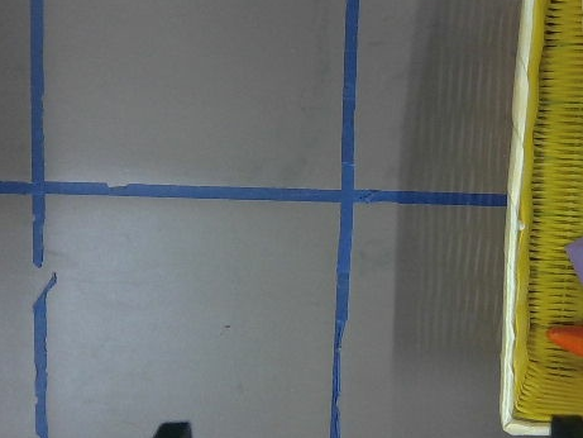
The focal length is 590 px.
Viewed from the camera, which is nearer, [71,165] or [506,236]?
[506,236]

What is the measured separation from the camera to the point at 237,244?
1.535 ft

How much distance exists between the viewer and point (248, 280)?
47.0cm

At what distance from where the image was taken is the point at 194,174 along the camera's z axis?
0.464 m

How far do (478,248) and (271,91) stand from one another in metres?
0.205

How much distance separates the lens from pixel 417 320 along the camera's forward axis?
0.469 m

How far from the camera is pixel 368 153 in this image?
45.7 cm

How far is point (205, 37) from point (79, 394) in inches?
11.90

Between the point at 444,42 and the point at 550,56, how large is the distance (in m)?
0.082

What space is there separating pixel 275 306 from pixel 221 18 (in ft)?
0.747

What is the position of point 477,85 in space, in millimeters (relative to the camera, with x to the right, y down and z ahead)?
(144, -104, 449)

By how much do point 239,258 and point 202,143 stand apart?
95 mm

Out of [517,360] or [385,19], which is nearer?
[517,360]

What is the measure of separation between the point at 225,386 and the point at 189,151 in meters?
0.191

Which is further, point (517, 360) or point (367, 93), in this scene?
point (367, 93)

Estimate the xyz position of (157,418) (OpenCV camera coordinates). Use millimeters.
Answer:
(-109, 163, 485)

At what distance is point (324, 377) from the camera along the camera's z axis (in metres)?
0.476

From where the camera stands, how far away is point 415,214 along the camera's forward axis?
46.0 cm

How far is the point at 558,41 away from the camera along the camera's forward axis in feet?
1.435

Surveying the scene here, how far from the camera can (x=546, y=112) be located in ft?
1.455

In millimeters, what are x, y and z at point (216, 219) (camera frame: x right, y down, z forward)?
(-59, 1, 466)
